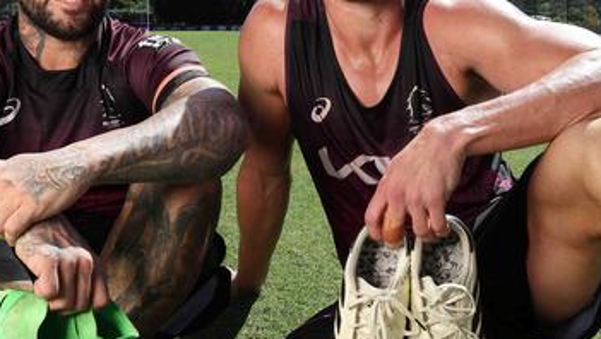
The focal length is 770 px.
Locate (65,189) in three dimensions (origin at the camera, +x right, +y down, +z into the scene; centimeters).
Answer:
(-54, 5, 176)

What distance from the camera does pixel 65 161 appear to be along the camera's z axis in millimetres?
1797

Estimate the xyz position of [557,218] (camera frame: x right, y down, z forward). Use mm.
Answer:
(580, 110, 1780)

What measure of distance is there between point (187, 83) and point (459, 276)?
1.00 metres

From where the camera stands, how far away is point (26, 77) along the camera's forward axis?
2.45 meters

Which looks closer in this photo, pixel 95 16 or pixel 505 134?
pixel 505 134

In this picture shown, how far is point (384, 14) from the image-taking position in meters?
2.35

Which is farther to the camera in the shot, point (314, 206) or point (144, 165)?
point (314, 206)

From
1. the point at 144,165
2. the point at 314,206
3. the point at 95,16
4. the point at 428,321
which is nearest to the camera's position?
the point at 428,321

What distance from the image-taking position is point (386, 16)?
7.72 feet

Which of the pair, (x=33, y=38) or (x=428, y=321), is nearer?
(x=428, y=321)

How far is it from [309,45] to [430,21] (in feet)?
1.24

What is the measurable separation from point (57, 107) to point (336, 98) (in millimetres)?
893

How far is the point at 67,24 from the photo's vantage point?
238 cm

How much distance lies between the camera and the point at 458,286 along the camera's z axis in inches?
64.0

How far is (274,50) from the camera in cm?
248

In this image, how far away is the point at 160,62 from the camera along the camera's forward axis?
2337mm

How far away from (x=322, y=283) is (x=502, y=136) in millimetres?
1722

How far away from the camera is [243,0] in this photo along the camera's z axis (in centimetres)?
6566

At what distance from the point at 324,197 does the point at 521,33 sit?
32.1 inches

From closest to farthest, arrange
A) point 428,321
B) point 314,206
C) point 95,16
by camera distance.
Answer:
point 428,321, point 95,16, point 314,206

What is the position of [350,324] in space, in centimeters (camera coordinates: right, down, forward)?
(10, 32, 162)

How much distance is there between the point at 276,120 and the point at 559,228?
105 cm
